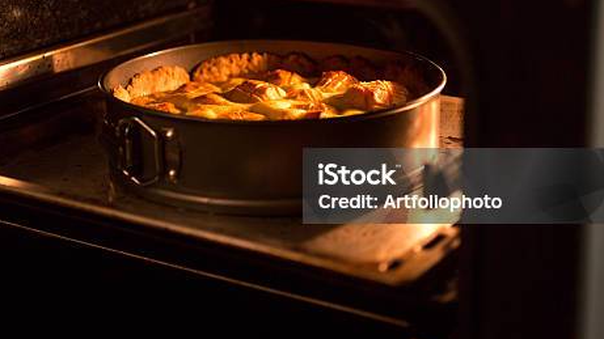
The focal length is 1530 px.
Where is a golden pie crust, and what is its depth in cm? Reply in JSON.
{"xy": [271, 87], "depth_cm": 125.5}
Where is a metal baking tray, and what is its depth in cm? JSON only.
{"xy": [87, 190], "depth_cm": 119.7}
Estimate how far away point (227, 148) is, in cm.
111.8
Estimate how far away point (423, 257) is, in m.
1.028
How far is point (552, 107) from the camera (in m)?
0.923
